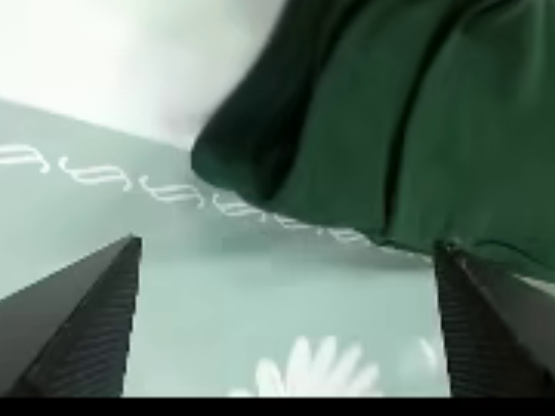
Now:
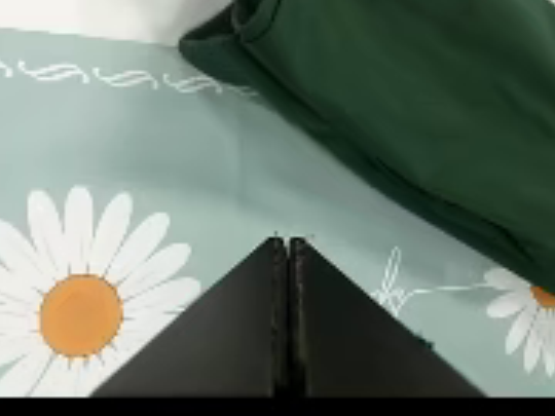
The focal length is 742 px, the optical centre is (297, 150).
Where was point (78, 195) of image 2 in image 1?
[326, 344]
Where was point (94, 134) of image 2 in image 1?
[354, 293]
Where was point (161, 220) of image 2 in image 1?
[371, 369]
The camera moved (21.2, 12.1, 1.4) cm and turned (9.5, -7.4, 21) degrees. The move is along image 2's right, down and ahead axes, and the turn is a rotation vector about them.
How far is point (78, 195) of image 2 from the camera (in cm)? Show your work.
Same point in image 1: (326, 344)
Lens distortion: small
With the camera's turn undone = (326, 344) rotated by (-9.5, 7.4, -21) degrees = (523, 441)
Disparity in x = 523 − 78 = 445 px
Pixels from centre = 523 − 297 = 226 px
Depth = (focal length × move right − pixels from centre × move ahead) ÷ disparity = (742 × 21.2 − 226 × 1.4) ÷ 445 = (15730.4 − 316.4) ÷ 445 = 15414 ÷ 445 = 34.6 cm
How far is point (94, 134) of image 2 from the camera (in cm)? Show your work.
Same point in image 1: (354, 293)
Lens distortion: small
With the camera's turn undone = (354, 293) rotated by (-9.5, 7.4, -21) degrees = (529, 378)
Disparity in x = 529 − 94 = 435 px
Pixels from centre = 529 − 297 = 232 px
Depth = (focal length × move right − pixels from centre × move ahead) ÷ disparity = (742 × 21.2 − 232 × 1.4) ÷ 435 = (15730.4 − 324.8) ÷ 435 = 15405.6 ÷ 435 = 35.4 cm
